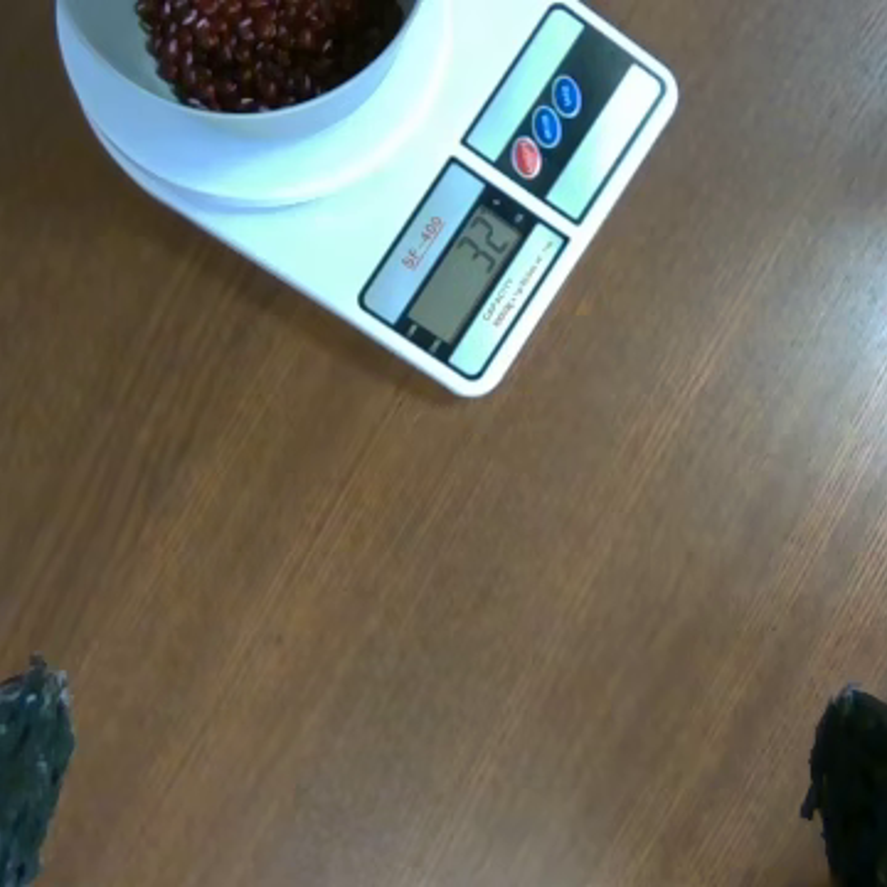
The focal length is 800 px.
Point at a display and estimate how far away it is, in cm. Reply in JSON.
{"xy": [489, 237], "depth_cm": 30.8}
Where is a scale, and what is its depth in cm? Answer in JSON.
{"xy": [422, 210], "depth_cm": 30.4}
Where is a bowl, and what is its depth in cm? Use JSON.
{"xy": [117, 48], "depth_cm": 25.4}
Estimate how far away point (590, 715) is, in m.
0.319
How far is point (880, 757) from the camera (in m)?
0.086
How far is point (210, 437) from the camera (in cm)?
32.1
